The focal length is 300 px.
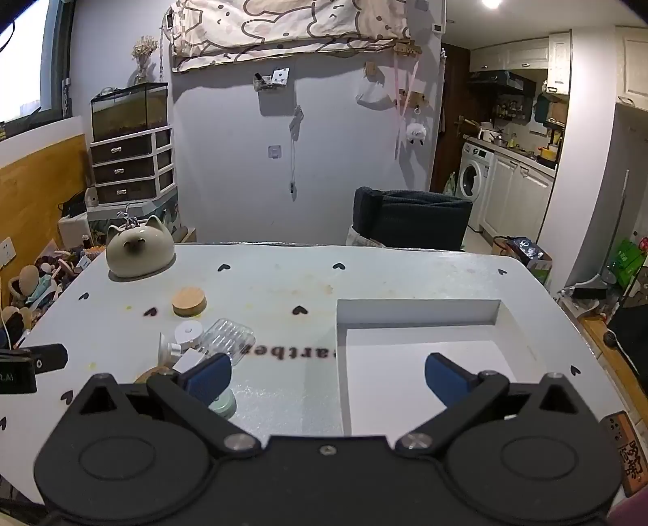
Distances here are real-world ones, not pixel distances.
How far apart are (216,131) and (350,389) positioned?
116.0 centimetres

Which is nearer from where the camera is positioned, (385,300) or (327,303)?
(385,300)

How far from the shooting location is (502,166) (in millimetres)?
2141

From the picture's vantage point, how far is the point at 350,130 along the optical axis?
1.101 m

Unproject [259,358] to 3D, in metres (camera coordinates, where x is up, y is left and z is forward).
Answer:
(-0.116, 0.106, 0.432)

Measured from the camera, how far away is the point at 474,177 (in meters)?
2.598

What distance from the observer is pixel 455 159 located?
2994mm

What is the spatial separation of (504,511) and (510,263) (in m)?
0.827

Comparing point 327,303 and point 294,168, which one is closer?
point 327,303

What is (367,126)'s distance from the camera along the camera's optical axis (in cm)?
109.1

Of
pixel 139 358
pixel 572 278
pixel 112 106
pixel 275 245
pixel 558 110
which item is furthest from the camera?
pixel 558 110

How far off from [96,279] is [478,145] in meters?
3.113

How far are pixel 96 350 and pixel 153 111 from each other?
0.968m

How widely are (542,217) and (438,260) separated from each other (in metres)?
1.596

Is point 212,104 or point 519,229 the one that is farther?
point 519,229

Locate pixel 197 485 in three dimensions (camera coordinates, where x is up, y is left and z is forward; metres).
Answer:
(-0.036, 0.024, 0.040)

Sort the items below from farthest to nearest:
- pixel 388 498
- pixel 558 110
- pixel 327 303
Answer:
pixel 558 110 > pixel 327 303 > pixel 388 498

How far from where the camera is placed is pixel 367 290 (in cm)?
59.0

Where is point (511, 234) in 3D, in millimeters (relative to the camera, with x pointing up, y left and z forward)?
(372, -1446, 2082)

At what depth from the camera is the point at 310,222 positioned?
1.319 m

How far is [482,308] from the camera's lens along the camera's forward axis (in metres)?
0.495

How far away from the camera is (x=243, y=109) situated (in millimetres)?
1043

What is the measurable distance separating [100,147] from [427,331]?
131.6cm
